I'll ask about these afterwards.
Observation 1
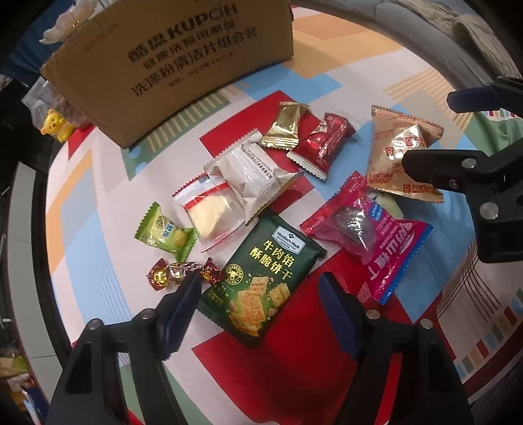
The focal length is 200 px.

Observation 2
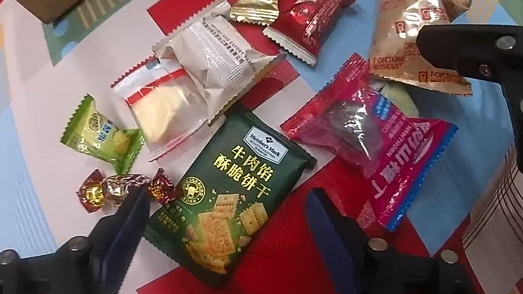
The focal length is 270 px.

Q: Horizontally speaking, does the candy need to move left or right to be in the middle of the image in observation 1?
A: left
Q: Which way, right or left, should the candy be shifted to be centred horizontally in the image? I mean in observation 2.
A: left
